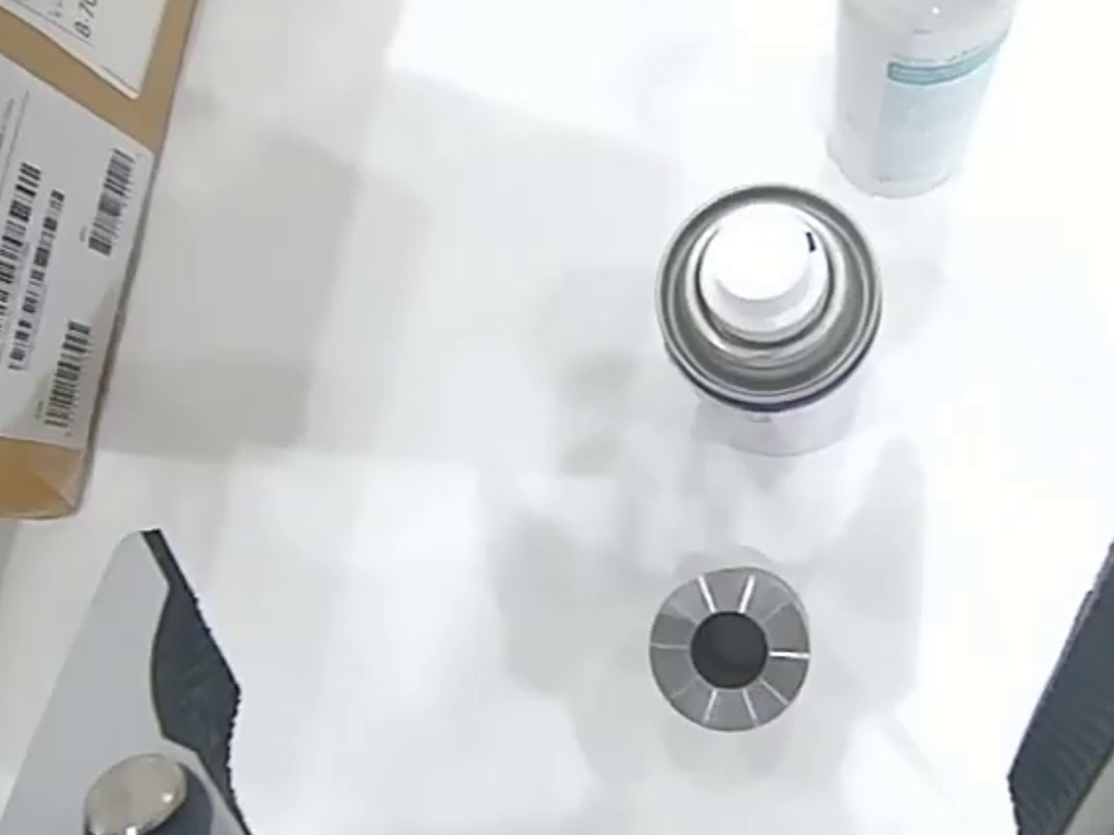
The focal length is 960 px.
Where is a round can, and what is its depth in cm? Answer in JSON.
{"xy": [765, 287], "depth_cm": 16.2}
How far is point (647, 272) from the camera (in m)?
0.283
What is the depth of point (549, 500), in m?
0.282
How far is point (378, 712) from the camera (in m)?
0.284
